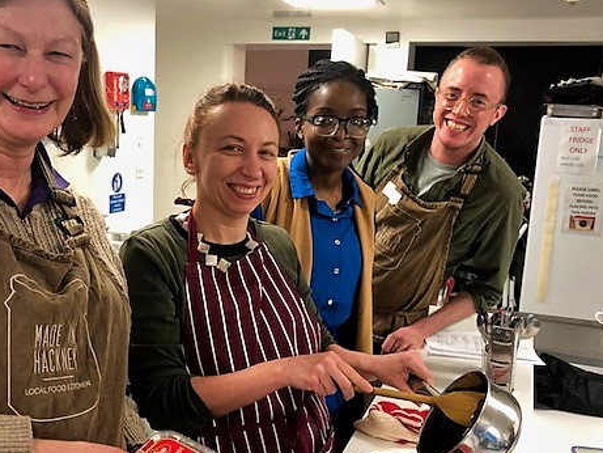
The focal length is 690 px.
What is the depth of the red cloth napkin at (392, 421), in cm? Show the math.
Opposite edges: (355, 423), (418, 438)
Physical size ≈ 14.2 cm
Size in the image = sqrt((418 - 355)^2 + (438 - 423)^2) = 65 px
Depth = focal length * physical size / size in the image = 690 * 14.2 / 65 = 150.7 cm
